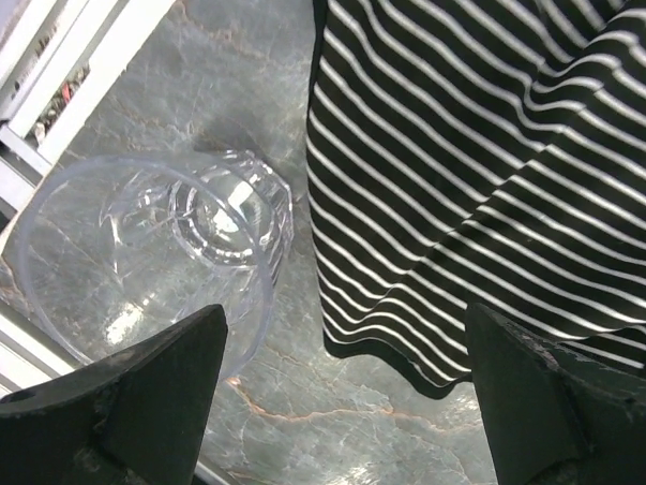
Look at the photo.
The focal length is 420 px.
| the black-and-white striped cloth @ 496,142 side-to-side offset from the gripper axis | Right by 6.2 centimetres. |
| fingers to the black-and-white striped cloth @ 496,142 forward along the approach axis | 6.2 centimetres. |
